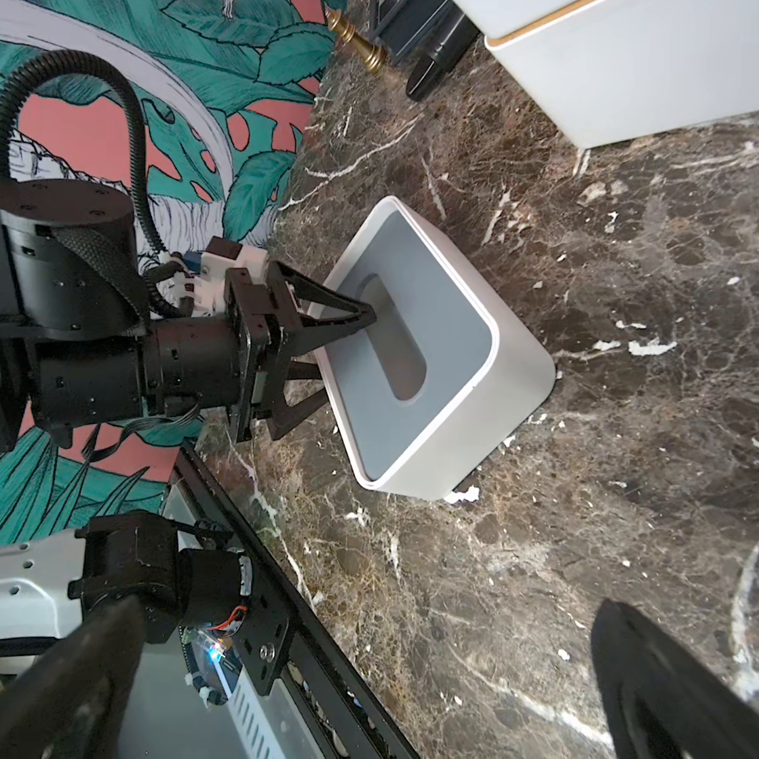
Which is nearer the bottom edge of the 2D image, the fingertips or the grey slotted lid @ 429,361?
The fingertips.
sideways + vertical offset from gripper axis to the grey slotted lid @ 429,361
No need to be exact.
Right by 4 cm, then down by 3 cm.
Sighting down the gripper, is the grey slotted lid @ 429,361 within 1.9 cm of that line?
Nope.
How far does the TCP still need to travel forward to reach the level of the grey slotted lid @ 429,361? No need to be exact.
Approx. 17 cm.
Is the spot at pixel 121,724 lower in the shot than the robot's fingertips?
Yep.
